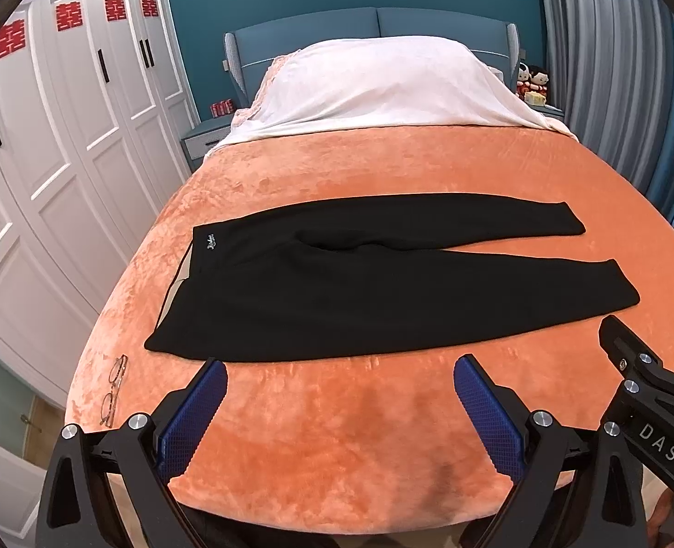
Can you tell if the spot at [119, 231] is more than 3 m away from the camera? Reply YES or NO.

NO

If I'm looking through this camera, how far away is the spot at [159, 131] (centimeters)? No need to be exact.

approx. 144 cm

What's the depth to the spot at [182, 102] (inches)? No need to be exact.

approx. 65 in

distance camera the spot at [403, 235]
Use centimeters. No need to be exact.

approx. 52 cm

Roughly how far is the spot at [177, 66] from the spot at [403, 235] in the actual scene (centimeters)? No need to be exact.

approx. 225 cm

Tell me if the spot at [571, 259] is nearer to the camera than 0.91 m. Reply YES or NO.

YES

